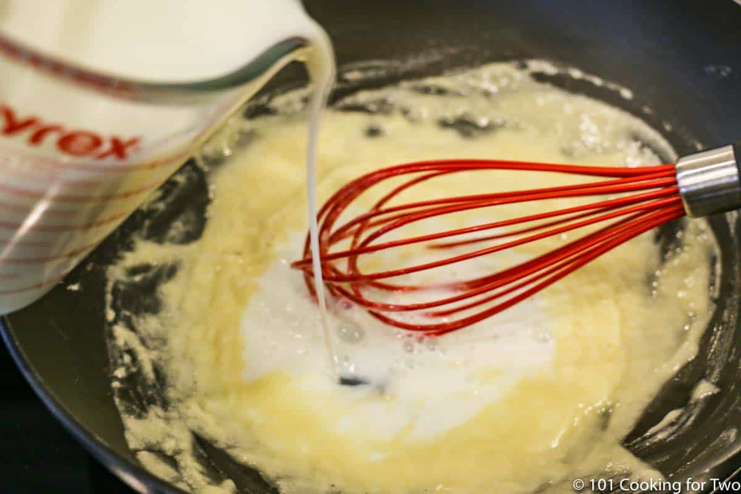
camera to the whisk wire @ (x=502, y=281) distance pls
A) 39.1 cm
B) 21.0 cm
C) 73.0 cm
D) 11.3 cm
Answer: A
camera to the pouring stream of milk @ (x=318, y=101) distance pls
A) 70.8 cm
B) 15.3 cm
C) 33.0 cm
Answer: C
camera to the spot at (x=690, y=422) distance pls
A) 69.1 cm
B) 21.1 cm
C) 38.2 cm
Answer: C
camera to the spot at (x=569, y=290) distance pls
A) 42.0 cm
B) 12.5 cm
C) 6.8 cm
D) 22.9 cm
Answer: A
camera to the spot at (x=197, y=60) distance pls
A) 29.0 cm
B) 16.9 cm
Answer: A
